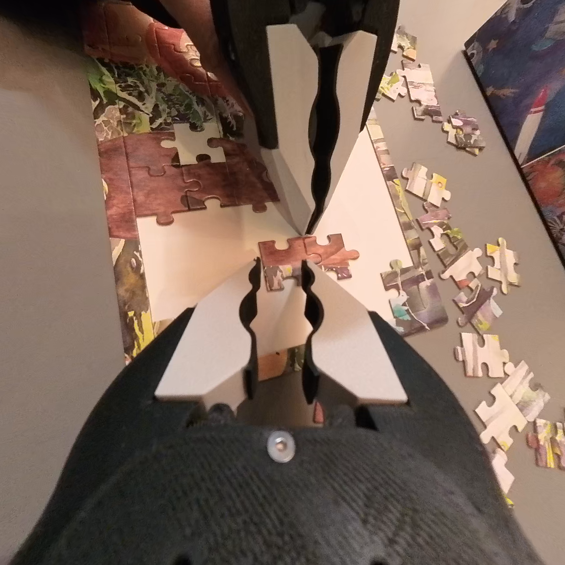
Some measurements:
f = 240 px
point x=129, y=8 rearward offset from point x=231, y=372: 4.3 inches
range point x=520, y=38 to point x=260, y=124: 11.8 inches
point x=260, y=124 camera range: 4.1 inches
